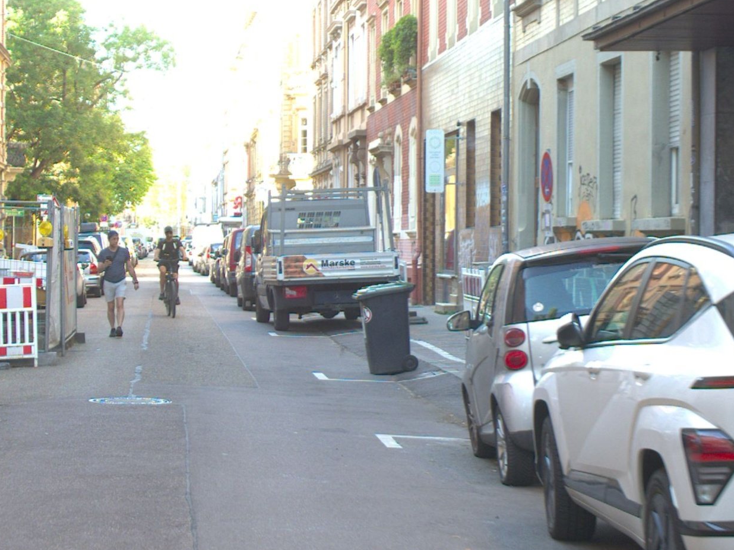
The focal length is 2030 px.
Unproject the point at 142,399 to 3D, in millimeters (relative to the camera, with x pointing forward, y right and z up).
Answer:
(18602, -2057, -1135)

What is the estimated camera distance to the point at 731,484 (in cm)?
769

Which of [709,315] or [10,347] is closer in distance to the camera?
[709,315]

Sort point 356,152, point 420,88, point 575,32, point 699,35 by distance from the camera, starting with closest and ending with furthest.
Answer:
point 699,35
point 575,32
point 420,88
point 356,152

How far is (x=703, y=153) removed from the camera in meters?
22.5

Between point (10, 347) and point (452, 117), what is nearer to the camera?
point (10, 347)

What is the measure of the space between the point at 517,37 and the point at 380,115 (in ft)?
82.2

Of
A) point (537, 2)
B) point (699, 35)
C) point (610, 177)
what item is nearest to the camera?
point (699, 35)

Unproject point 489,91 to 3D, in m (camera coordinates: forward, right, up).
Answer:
(38.60, 2.31, 3.46)

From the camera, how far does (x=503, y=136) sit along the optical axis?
36.8 metres

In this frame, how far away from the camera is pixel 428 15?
4678 cm

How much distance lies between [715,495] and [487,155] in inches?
1230

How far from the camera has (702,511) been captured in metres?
7.72

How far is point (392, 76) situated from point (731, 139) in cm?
3623

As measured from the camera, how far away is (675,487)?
8.03 meters

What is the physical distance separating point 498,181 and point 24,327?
14.3 metres

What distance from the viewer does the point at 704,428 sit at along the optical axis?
25.4 ft

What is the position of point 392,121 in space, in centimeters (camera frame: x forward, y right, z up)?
(5693, 71, 427)

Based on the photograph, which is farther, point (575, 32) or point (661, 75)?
point (575, 32)

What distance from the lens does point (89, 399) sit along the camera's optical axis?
18674 millimetres

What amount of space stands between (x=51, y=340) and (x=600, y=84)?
339 inches

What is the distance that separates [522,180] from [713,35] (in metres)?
13.9

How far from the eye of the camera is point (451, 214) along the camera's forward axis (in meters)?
45.2
